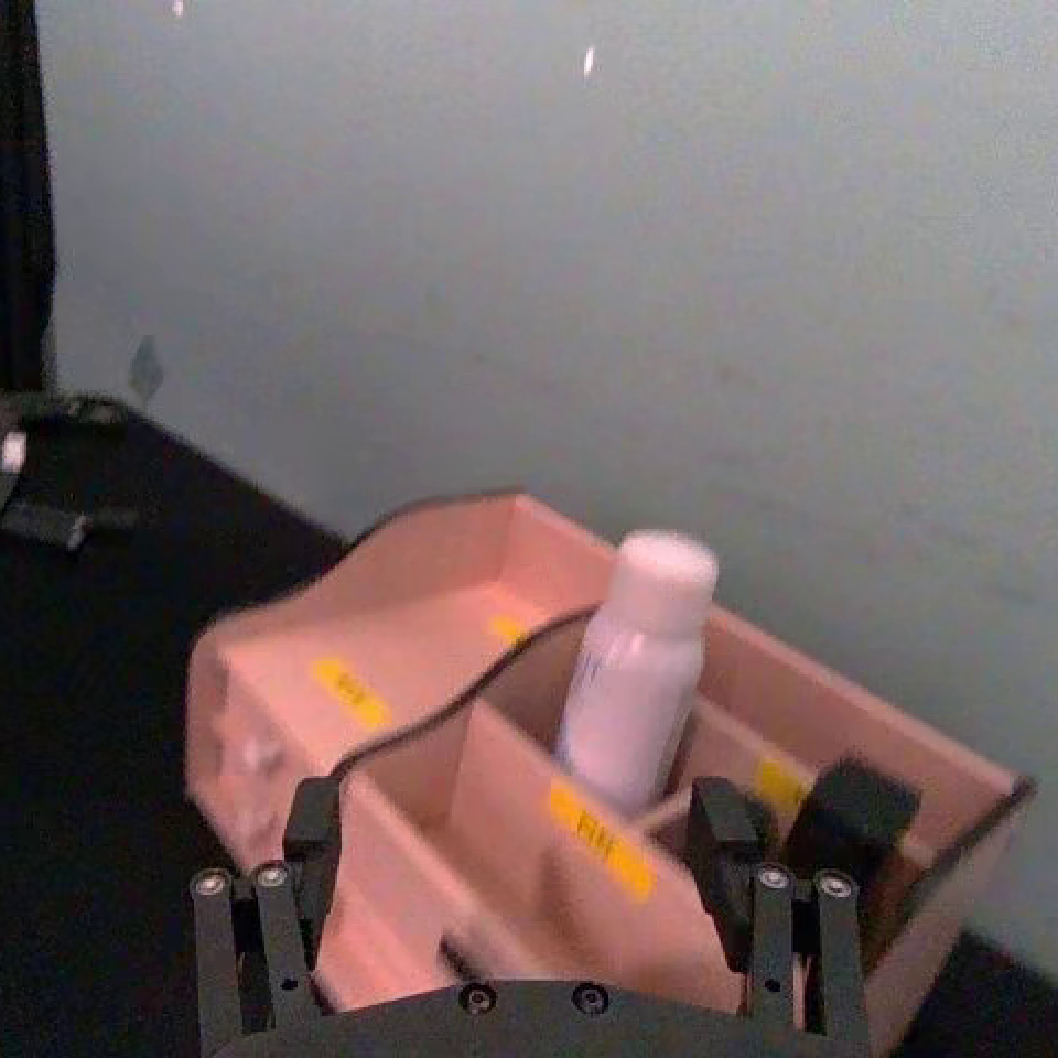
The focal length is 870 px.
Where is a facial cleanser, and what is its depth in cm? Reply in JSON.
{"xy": [638, 671], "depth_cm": 29.7}
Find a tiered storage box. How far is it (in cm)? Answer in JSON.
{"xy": [435, 772], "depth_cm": 35.1}
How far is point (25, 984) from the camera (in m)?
0.32
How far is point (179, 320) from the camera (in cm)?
82.6
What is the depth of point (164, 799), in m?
0.41
